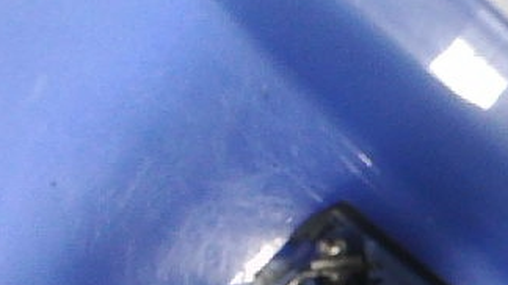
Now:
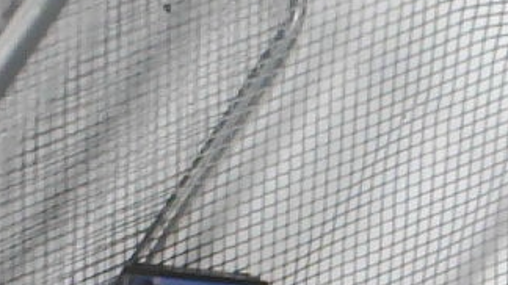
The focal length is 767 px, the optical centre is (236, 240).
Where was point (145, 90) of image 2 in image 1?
out of view
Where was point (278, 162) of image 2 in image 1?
out of view
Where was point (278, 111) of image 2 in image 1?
out of view
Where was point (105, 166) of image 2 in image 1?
out of view
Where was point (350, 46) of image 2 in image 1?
out of view
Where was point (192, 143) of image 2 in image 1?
out of view
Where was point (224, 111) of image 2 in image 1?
out of view
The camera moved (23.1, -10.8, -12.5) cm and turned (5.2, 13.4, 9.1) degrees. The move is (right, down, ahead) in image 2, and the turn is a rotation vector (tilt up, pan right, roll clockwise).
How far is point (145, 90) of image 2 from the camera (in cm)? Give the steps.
Same point in image 1: out of view, so can't triangulate
Depth ≈ 27.8 cm
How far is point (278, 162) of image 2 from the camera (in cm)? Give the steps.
Same point in image 1: out of view, so can't triangulate
Depth ≈ 28.6 cm
